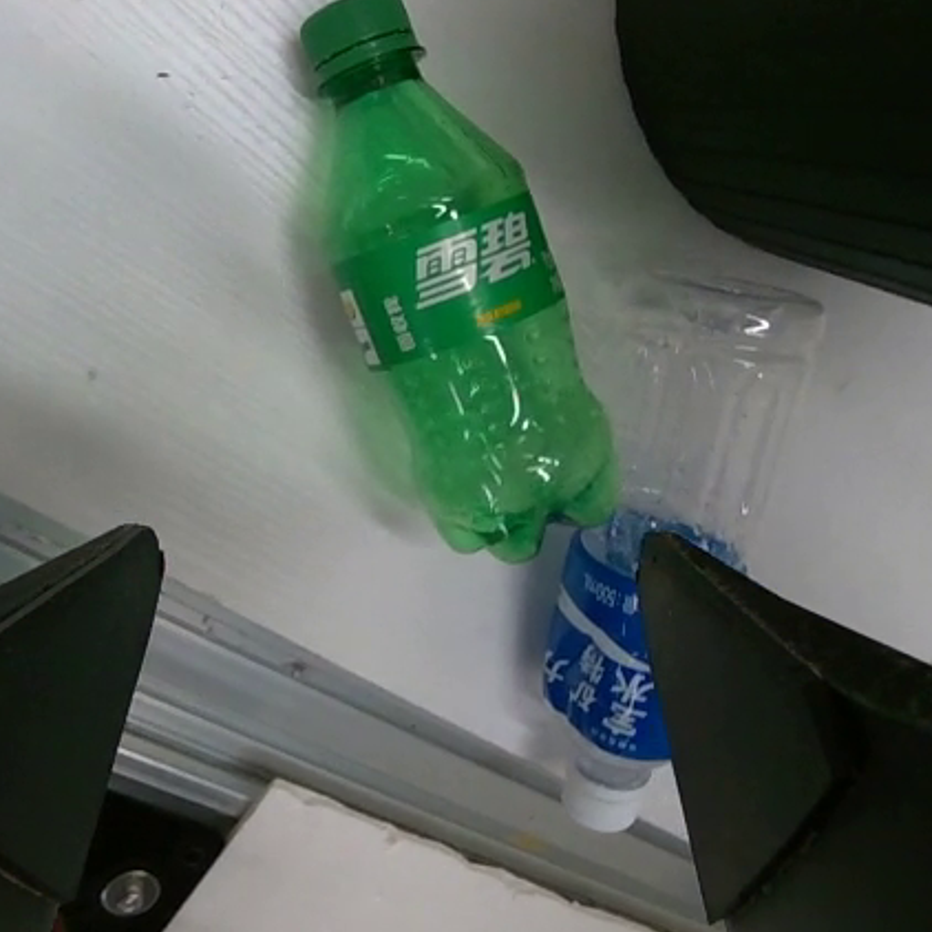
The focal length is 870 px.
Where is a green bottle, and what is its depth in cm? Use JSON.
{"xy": [433, 237], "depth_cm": 22.1}
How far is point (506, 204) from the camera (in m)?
0.227
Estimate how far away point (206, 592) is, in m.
0.294
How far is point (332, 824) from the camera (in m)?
0.337
